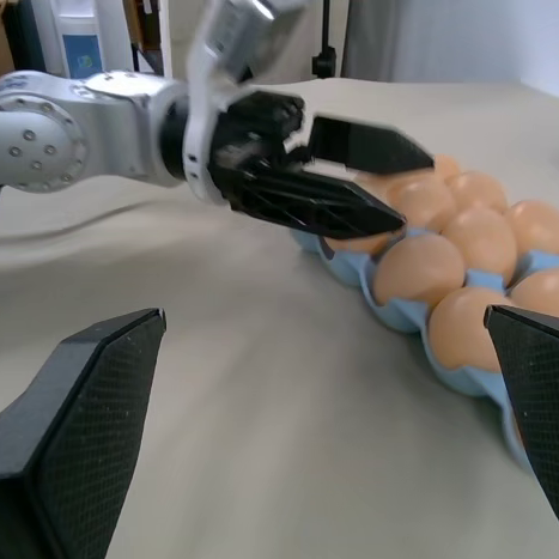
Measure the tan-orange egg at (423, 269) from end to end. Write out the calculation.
Real span: about 4.3 cm
Edges: (378, 268), (465, 270)
Apparent span = sqrt((465 - 378)^2 + (270 - 268)^2) = 87 px
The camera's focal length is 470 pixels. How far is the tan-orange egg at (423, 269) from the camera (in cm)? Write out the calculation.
Distance from the camera = focal length * real span / apparent span = 470 * 4.3 / 87 = 23.2 cm
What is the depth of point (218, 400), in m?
0.210
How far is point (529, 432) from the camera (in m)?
0.086
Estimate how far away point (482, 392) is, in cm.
20.5
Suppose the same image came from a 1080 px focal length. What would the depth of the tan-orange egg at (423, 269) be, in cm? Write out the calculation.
Distance from the camera = focal length * real span / apparent span = 1080 * 4.3 / 87 = 53.4 cm
